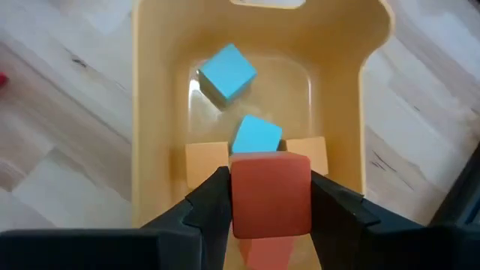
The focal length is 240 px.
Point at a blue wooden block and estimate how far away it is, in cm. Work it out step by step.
Location: (259, 134)
Edges: (237, 132), (277, 147)
Size in pixels = √((277 - 237)² + (147 - 132)²) = 43 px
Actual size ≈ 3.0 cm
Distance = focal length × actual size / size in pixels = 240 × 3.0 / 43 = 16.7 cm
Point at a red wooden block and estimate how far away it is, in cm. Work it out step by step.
Location: (271, 175)
Edges: (232, 196), (309, 193)
Size in pixels = √((309 - 232)² + (196 - 193)²) = 77 px
Actual size ≈ 2.8 cm
Distance = focal length × actual size / size in pixels = 240 × 2.8 / 77 = 8.7 cm
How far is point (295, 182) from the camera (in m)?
0.087
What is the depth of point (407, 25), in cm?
22.9
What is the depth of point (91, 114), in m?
0.181
